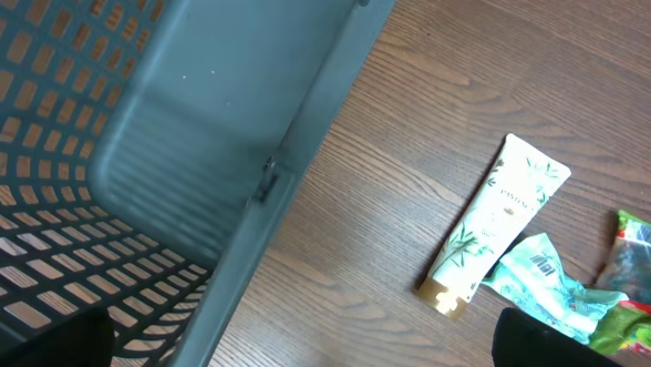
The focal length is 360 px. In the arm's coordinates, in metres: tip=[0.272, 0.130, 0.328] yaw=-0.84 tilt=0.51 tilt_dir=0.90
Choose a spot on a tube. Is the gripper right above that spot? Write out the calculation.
Tube: pixel (526, 176)
Going straight down, the gripper lands at: (324, 243)
Gap right in the picture ≈ 0.220 m
Gap up in the picture ≈ 0.076 m
Picture right, in the arm's axes = (cos(yaw), sin(yaw)) = (cos(-0.84), sin(-0.84)) = (0.667, -0.745)
Picture up, in the arm's axes = (-sin(yaw), cos(yaw)) = (0.745, 0.667)
Move = gap right × picture right + gap up × picture up = 0.220 × (0.667, -0.745) + 0.076 × (0.745, 0.667) = (0.203, -0.113) m
Goal = tip + move = (0.272, 0.130) + (0.203, -0.113) = (0.475, 0.017) m
Length of the move = √(0.203² + (-0.113)²) = 0.232 m
Lined up (within 0.02 m)? 0.232 ≥ 0.02, so no
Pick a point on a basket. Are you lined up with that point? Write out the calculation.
Basket: pixel (140, 111)
Going straight down, the gripper lands at: (324, 243)
Gap right in the picture ≈ -0.238 m
Gap up in the picture ≈ 0.165 m
Picture right, in the arm's axes = (cos(yaw), sin(yaw)) = (cos(-0.84), sin(-0.84)) = (0.667, -0.745)
Picture up, in the arm's axes = (-sin(yaw), cos(yaw)) = (0.745, 0.667)
Move = gap right × picture right + gap up × picture up = -0.238 × (0.667, -0.745) + 0.165 × (0.745, 0.667) = (-0.036, 0.287) m
Goal = tip + move = (0.272, 0.130) + (-0.036, 0.287) = (0.236, 0.417) m
Length of the move = √((-0.036)² + 0.287²) = 0.289 m
Lined up (within 0.02 m)? 0.289 ≥ 0.02, so no
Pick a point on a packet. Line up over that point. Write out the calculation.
Packet: pixel (529, 278)
Going straight down, the gripper lands at: (324, 243)
Gap right in the picture ≈ 0.218 m
Gap up in the picture ≈ -0.033 m
Picture right, in the arm's axes = (cos(yaw), sin(yaw)) = (cos(-0.84), sin(-0.84)) = (0.667, -0.745)
Picture up, in the arm's axes = (-sin(yaw), cos(yaw)) = (0.745, 0.667)
Move = gap right × picture right + gap up × picture up = 0.218 × (0.667, -0.745) + (-0.033) × (0.745, 0.667) = (0.121, -0.184) m
Goal = tip + move = (0.272, 0.130) + (0.121, -0.184) = (0.393, -0.054) m
Length of the move = √(0.121² + (-0.184)²) = 0.220 m
Lined up to begin with (within 0.02 m)? 0.220 ≥ 0.02, so no
